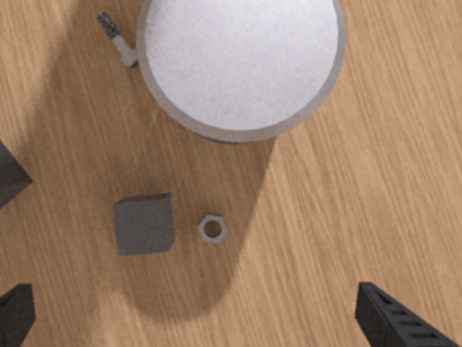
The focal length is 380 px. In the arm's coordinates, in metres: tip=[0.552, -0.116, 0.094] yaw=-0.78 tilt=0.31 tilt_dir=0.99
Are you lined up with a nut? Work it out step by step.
Nut: at (212, 237)
Where the gripper would land: (208, 218)
Offset right in the picture ≈ 0.003 m
Offset up in the picture ≈ -0.010 m
Picture right, in the arm's axes = (cos(yaw), sin(yaw)) = (cos(-0.78), sin(-0.78)) = (0.711, -0.703)
Picture up, in the arm's axes = (-sin(yaw), cos(yaw)) = (0.703, 0.711)
Move = offset right · picture right + offset up · picture up = 0.003 · (0.711, -0.703) + (-0.010) · (0.703, 0.711) = (-0.005, -0.009) m
Target = tip + move = (0.552, -0.116) + (-0.005, -0.009) = (0.547, -0.125) m
Distance to move = √((-0.005)² + (-0.009)²) = 0.010 m
Lined up (within 0.02 m)? 0.010 < 0.02, so yes
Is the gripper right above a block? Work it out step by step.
Block: at (143, 224)
Where the gripper would land: (208, 218)
Offset right in the picture ≈ -0.035 m
Offset up in the picture ≈ 0.002 m
Picture right, in the arm's axes = (cos(yaw), sin(yaw)) = (cos(-0.78), sin(-0.78)) = (0.711, -0.703)
Picture up, in the arm's axes = (-sin(yaw), cos(yaw)) = (0.703, 0.711)
Move = offset right · picture right + offset up · picture up = -0.035 · (0.711, -0.703) + 0.002 · (0.703, 0.711) = (-0.023, 0.026) m
Target = tip + move = (0.552, -0.116) + (-0.023, 0.026) = (0.529, -0.090) m
Distance to move = √((-0.023)² + 0.026²) = 0.035 m
Lined up (within 0.02 m)? 0.035 ≥ 0.02, so no
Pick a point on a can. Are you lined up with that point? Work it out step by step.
Can: at (240, 38)
Where the gripper would land: (208, 218)
Offset right in the picture ≈ 0.015 m
Offset up in the picture ≈ 0.082 m
Picture right, in the arm's axes = (cos(yaw), sin(yaw)) = (cos(-0.78), sin(-0.78)) = (0.711, -0.703)
Picture up, in the arm's axes = (-sin(yaw), cos(yaw)) = (0.703, 0.711)
Move = offset right · picture right + offset up · picture up = 0.015 · (0.711, -0.703) + 0.082 · (0.703, 0.711) = (0.068, 0.048) m
Target = tip + move = (0.552, -0.116) + (0.068, 0.048) = (0.620, -0.068) m
Distance to move = √(0.068² + 0.048²) = 0.083 m
Lined up (within 0.02 m)? 0.083 ≥ 0.02, so no
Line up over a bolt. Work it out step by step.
Bolt: at (118, 42)
Where the gripper would land: (208, 218)
Offset right in the picture ≈ -0.055 m
Offset up in the picture ≈ 0.110 m
Picture right, in the arm's axes = (cos(yaw), sin(yaw)) = (cos(-0.78), sin(-0.78)) = (0.711, -0.703)
Picture up, in the arm's axes = (-sin(yaw), cos(yaw)) = (0.703, 0.711)
Move = offset right · picture right + offset up · picture up = -0.055 · (0.711, -0.703) + 0.110 · (0.703, 0.711) = (0.038, 0.117) m
Target = tip + move = (0.552, -0.116) + (0.038, 0.117) = (0.590, 0.001) m
Distance to move = √(0.038² + 0.117²) = 0.123 m
Lined up before the move (within 0.02 m)? 0.123 ≥ 0.02, so no
